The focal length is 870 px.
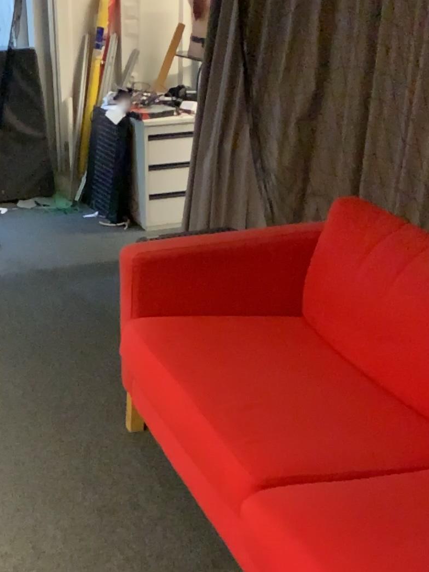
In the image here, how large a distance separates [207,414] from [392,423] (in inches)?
18.6

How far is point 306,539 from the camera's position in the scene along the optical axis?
5.53 feet

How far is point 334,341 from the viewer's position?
8.50ft

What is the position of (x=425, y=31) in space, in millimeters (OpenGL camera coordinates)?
(670, 807, -2917)

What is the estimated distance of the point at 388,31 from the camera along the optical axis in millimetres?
3097

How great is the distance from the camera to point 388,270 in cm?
248

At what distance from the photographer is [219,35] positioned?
3.92 metres

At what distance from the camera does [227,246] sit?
107 inches

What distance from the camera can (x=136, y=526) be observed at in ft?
7.80

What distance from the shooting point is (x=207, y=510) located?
205 cm

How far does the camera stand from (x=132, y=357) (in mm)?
2490

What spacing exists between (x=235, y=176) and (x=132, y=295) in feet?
4.48

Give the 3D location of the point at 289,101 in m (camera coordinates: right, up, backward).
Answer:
(0.29, 0.72, -3.54)

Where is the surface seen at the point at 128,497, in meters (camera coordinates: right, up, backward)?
(-0.25, -0.62, -2.50)
